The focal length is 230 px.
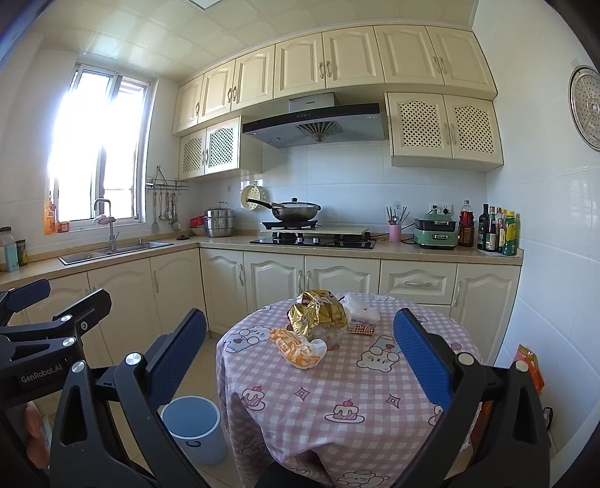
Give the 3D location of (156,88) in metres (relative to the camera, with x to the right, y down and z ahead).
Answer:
(-1.335, -1.467, 1.495)

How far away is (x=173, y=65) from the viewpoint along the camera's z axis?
4.493 ft

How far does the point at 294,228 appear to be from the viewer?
4.750ft

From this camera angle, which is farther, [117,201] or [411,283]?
[117,201]

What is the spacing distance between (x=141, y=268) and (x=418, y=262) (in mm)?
1482

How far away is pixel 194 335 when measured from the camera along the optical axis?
9.6 cm

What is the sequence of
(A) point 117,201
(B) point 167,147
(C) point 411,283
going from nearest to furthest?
(C) point 411,283 → (A) point 117,201 → (B) point 167,147

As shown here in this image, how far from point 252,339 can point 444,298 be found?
3.173 feet

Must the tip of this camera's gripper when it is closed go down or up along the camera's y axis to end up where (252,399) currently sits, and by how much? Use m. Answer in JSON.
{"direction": "down", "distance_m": 0.200}

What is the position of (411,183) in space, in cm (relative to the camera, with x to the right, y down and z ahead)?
(79.9, -43.2, 146.3)

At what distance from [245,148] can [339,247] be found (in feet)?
3.633

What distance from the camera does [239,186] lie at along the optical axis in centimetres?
201.5

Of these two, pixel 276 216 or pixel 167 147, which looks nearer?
pixel 276 216

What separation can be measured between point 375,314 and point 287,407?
328mm

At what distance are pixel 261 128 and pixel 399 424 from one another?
154.0 cm

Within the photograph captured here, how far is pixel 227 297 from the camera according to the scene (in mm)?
1507

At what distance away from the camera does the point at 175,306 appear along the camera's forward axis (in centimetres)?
134.2

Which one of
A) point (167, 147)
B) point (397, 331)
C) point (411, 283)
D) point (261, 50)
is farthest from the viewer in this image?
point (167, 147)

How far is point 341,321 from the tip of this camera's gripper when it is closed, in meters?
0.356

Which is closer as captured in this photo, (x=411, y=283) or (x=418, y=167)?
(x=411, y=283)

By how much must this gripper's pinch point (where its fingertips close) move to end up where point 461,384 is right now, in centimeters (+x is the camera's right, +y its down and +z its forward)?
(5.2, 0.9, -7.8)

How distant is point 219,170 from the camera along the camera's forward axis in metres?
1.730

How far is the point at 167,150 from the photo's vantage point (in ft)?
5.776

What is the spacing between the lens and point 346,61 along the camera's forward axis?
3.630 feet

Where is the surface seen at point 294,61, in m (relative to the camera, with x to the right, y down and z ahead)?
(-0.027, -1.278, 1.237)

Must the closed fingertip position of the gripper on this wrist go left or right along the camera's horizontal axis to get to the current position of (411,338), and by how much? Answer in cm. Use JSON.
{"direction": "right", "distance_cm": 5.0}

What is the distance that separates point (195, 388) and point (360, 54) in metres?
2.276
